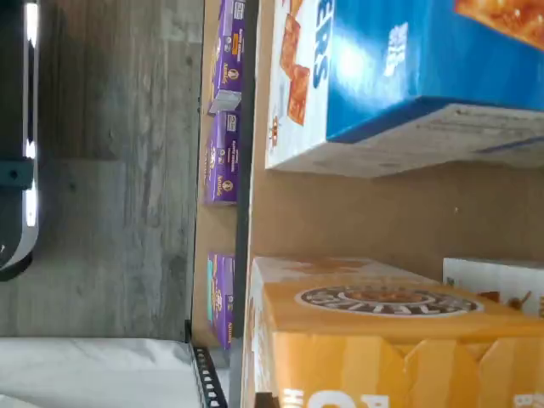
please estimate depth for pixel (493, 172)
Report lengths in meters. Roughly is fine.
About 0.37 m
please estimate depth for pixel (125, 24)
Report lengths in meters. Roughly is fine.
About 1.01 m
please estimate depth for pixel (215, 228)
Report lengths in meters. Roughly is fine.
About 0.98 m
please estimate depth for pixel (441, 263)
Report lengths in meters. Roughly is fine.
About 0.36 m
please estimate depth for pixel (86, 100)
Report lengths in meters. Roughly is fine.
About 0.99 m
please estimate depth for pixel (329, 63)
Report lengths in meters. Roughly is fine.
About 0.21 m
